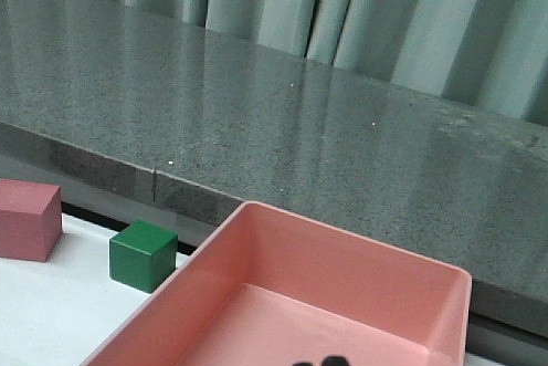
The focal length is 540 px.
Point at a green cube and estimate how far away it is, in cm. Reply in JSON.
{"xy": [144, 249], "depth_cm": 54.6}
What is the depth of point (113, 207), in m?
0.63
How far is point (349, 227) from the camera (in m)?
0.57
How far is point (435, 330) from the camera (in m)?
0.56
